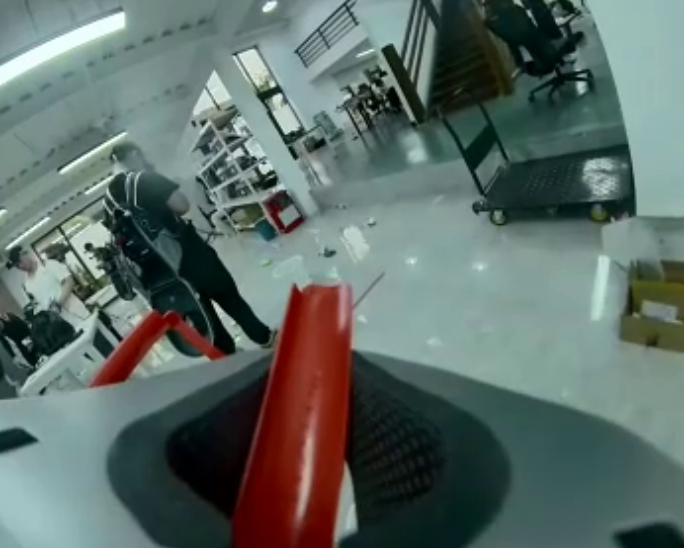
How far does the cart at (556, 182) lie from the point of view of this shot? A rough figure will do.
approximately 149 centimeters
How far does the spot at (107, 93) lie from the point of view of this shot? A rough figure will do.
approximately 267 centimeters
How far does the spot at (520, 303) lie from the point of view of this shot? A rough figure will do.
approximately 130 centimeters
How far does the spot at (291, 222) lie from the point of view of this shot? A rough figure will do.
approximately 394 centimeters
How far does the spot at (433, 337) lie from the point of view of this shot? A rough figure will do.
approximately 143 centimeters
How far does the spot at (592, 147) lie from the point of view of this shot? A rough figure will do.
approximately 148 centimeters
